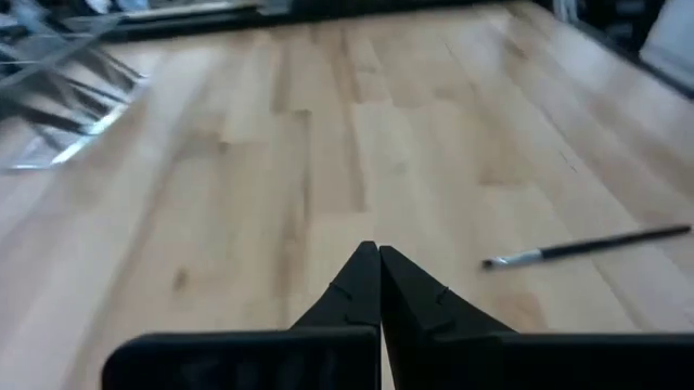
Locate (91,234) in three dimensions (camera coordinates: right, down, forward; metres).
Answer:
(-0.194, 0.027, 0.261)

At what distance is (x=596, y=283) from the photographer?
0.674 feet

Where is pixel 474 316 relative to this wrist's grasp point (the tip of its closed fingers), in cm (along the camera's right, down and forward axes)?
(1.3, 0.3, -4.6)

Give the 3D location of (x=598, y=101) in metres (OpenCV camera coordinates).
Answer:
(0.247, -0.097, 0.347)

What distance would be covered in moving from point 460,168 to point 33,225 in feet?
1.121

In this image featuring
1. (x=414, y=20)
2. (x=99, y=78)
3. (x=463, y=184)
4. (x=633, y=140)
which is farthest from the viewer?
(x=414, y=20)

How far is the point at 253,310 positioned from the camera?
0.208 meters

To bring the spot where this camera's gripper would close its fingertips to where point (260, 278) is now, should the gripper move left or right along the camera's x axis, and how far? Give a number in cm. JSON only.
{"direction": "left", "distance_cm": 6.7}

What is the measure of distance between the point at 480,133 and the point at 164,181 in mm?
284

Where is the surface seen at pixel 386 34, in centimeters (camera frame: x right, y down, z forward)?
(5.3, -23.9, 50.9)

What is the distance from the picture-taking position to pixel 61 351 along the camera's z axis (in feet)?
0.644

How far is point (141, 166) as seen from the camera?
31.9 cm

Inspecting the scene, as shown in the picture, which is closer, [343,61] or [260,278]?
[260,278]

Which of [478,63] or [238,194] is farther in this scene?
[478,63]

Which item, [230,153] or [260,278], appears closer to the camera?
[260,278]

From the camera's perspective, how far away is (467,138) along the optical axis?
0.317m

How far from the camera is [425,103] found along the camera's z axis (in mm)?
366

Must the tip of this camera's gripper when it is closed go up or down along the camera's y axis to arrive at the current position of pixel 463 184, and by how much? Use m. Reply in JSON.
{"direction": "up", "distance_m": 0.030}

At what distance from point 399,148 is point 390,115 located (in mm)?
56

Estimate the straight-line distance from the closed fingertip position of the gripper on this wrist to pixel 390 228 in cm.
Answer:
13.9

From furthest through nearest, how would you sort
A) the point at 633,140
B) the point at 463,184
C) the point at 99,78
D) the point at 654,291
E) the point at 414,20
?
the point at 414,20, the point at 99,78, the point at 633,140, the point at 463,184, the point at 654,291

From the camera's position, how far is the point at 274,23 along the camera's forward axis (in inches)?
22.57

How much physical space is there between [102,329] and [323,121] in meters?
0.244

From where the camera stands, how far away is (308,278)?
221mm

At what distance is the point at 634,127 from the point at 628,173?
73mm

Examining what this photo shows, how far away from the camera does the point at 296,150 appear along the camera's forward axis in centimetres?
32.1

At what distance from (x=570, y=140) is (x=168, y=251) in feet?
1.110
